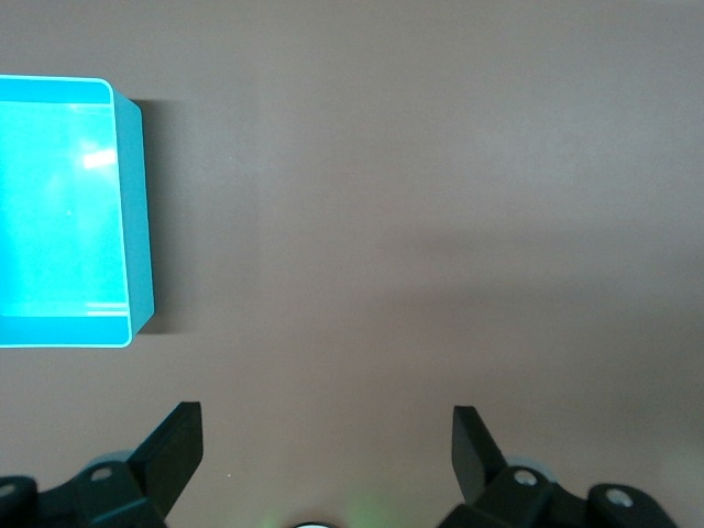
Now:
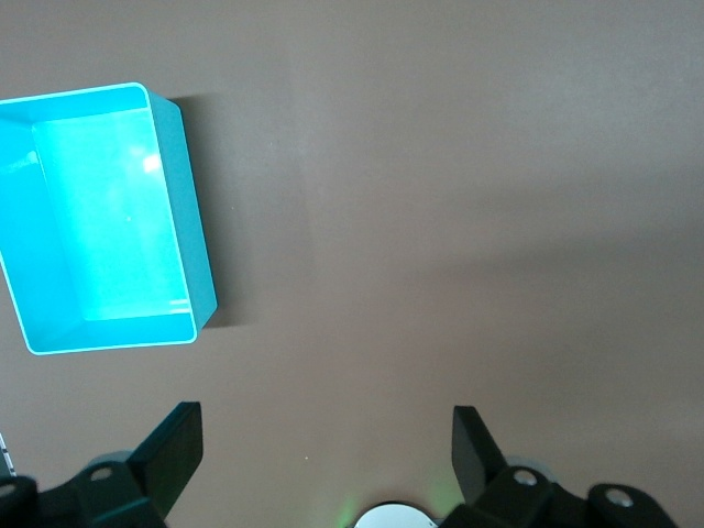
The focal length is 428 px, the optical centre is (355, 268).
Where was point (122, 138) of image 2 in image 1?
[74, 130]
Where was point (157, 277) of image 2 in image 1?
[93, 277]
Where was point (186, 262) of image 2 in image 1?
[129, 264]
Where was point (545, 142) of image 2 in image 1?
[482, 190]
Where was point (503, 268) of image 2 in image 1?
[437, 300]
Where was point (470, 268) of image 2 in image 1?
[407, 297]
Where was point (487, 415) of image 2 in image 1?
[411, 438]
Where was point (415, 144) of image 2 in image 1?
[368, 177]
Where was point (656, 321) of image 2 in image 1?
[563, 359]
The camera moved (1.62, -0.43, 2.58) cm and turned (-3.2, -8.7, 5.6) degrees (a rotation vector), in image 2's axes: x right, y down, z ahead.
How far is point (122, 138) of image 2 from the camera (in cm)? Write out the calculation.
Match in image 1: (74, 130)
Lens distortion: small
With the camera's turn undone = (74, 130) rotated by (3.2, 8.7, -5.6) degrees = (143, 139)
Disparity in x = 143 − 122 = 21 px
Pixels from centre = 143 − 355 = -212 px
Depth = (focal length × move right − pixels from centre × move ahead) ÷ disparity = (428 × 1.62 − (-212) × 2.58) ÷ 21 = (693.36 − (-546.96)) ÷ 21 = 1240.32 ÷ 21 = 59.1 cm
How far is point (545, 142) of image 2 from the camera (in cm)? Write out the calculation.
Match in image 1: (482, 190)
Lens distortion: small
With the camera's turn undone = (482, 190) rotated by (3.2, 8.7, -5.6) degrees = (549, 143)
Disparity in x = 549 − 545 = 4 px, too small to triangulate
Estimated depth ≈ 56.7 cm
